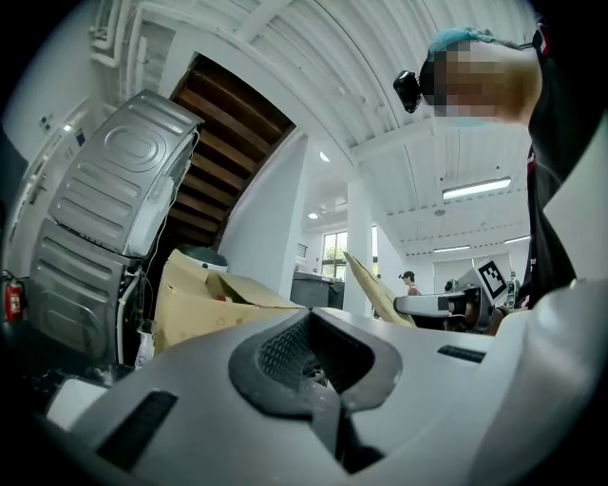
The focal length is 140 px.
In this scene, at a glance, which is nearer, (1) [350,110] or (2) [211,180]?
(1) [350,110]

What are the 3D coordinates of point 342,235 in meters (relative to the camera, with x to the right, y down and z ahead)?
(1.312, -0.187, 4.981)

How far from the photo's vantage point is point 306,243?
5.113 m

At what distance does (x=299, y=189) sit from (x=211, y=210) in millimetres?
1382

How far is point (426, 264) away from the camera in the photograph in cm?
443.7

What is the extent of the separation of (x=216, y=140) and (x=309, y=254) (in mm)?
4280

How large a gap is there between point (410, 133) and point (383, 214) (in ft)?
5.807

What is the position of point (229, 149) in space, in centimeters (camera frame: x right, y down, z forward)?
(-83.3, -100.9, 130.8)

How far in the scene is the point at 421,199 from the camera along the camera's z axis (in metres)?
2.215

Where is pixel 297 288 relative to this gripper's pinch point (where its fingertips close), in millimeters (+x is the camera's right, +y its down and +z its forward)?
(-68, 316, 981)

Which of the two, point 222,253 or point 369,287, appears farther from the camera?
point 222,253

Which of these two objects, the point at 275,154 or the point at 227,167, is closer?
the point at 227,167

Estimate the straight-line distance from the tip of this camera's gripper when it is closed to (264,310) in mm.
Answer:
457

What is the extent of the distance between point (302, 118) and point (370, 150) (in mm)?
851

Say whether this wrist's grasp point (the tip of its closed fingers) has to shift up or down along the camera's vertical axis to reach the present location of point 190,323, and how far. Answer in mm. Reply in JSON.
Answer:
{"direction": "down", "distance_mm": 193}

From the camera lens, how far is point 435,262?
4313 mm

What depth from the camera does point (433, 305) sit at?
144 millimetres

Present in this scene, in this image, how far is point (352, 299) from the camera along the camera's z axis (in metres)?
1.341

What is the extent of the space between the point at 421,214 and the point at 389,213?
27.09 inches

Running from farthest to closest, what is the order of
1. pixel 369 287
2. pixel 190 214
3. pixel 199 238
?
pixel 199 238, pixel 190 214, pixel 369 287

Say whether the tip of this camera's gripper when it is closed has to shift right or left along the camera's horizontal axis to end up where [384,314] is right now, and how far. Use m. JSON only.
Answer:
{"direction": "right", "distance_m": 0.106}

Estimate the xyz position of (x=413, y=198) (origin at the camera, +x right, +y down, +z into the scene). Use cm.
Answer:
(202.4, -79.3, 225.3)

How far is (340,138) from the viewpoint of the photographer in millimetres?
1369

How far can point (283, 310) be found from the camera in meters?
0.541

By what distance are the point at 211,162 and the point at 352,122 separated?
5.474 feet

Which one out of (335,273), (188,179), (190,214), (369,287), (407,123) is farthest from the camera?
(335,273)

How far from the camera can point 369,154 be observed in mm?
1484
